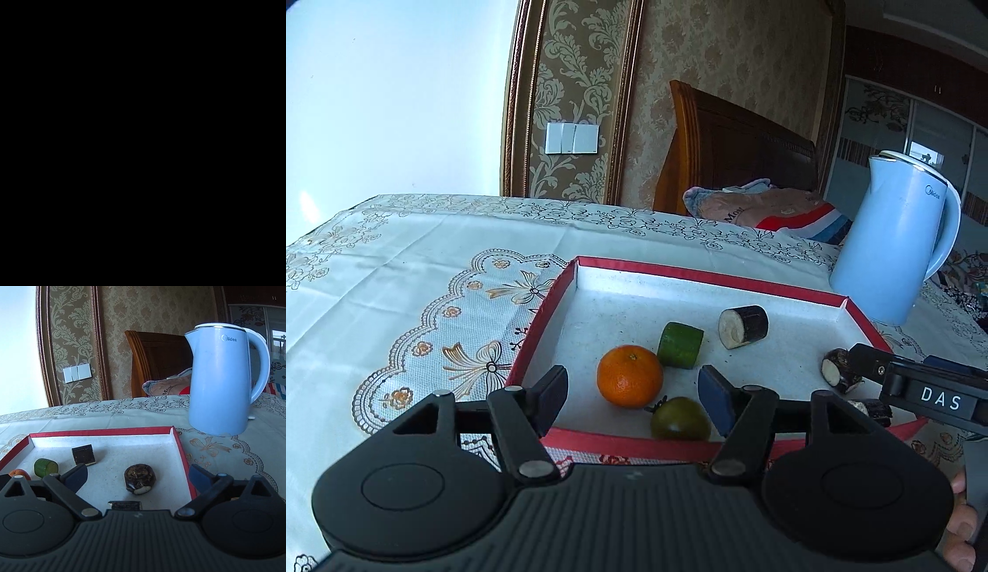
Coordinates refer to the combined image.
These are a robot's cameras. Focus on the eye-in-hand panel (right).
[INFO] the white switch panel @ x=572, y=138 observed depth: 86.6 centimeters
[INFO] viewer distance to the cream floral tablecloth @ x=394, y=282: 29.1 centimeters
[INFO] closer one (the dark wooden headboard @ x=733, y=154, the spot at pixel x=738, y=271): the spot at pixel x=738, y=271
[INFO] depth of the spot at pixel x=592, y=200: 103.1 centimeters
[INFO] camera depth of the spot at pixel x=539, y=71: 69.5 centimeters
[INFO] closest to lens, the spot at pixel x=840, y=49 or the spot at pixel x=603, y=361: the spot at pixel x=603, y=361
